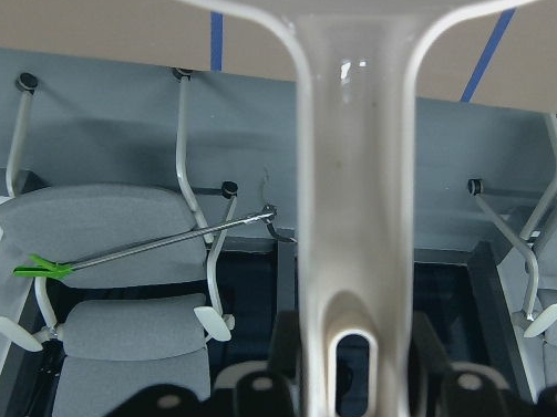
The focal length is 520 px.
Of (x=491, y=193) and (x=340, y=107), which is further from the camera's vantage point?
(x=491, y=193)

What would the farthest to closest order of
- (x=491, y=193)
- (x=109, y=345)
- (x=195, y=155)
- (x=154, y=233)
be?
(x=491, y=193) > (x=195, y=155) > (x=109, y=345) > (x=154, y=233)

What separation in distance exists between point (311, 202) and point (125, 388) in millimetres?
1583

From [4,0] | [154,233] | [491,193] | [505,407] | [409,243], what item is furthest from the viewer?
[491,193]

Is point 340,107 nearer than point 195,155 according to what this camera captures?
Yes

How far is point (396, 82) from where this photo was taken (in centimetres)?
13.4

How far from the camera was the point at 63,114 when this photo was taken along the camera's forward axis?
1592mm

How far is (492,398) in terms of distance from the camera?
0.324 ft

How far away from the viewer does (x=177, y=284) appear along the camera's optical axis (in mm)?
1610

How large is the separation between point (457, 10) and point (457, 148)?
1645mm

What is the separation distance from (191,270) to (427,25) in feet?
4.67

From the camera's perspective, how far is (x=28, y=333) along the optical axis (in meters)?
1.50

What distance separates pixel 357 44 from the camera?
0.449ft

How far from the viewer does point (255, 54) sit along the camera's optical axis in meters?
0.46

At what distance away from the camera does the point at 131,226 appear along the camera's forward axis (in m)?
1.33

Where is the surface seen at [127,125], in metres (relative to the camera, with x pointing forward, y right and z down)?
(1.620, -0.457, -0.253)

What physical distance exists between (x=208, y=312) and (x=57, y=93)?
75.9cm

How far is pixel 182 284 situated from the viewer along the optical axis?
161.6 centimetres

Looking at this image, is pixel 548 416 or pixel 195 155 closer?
pixel 548 416

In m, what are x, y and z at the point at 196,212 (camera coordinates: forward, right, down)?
(1.412, -0.219, 0.012)

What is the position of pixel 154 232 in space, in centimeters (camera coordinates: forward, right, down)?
(135.1, -31.6, 6.2)

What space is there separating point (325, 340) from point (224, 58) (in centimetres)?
36.5

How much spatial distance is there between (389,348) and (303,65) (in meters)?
0.08
